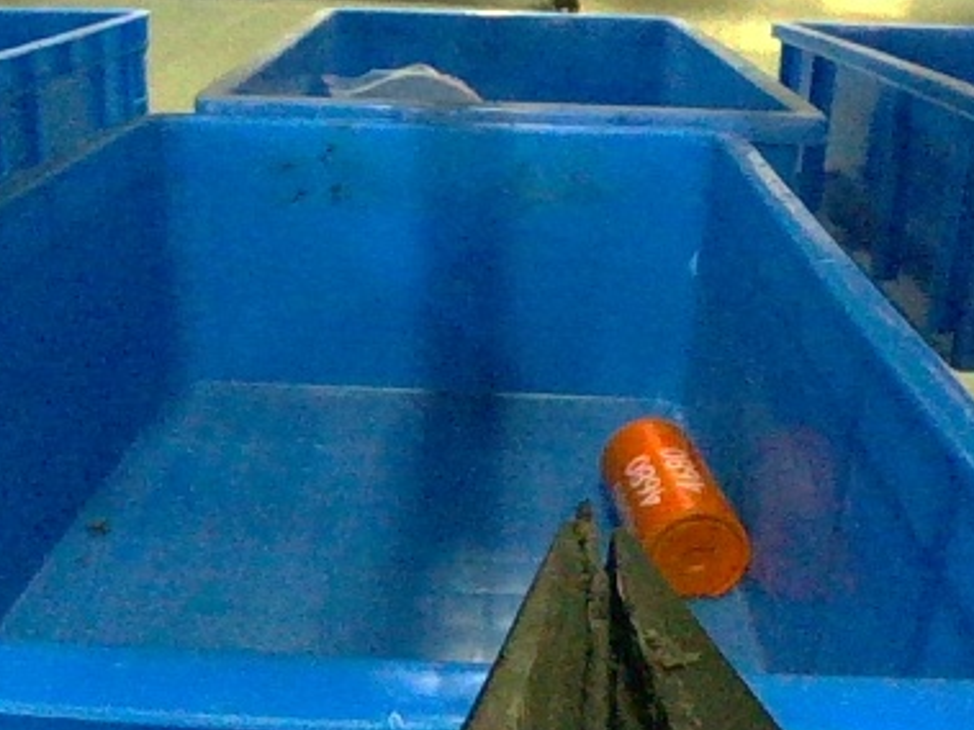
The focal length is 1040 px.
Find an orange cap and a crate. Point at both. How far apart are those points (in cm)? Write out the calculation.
Orange cap: pixel (669, 497), depth ≈ 43.0 cm
Crate: pixel (944, 116), depth ≈ 65.6 cm
Offset in the image plane ≈ 29.7 cm
Depth offset = 65.6 - 43.0 = 22.6 cm
Straight-line distance = sqrt(offset in the image plane^2 + depth offset^2) = sqrt(29.7^2 + 22.6^2) = 37.3 cm
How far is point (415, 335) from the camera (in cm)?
58.4
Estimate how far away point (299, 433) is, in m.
0.55
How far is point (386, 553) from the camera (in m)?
0.46
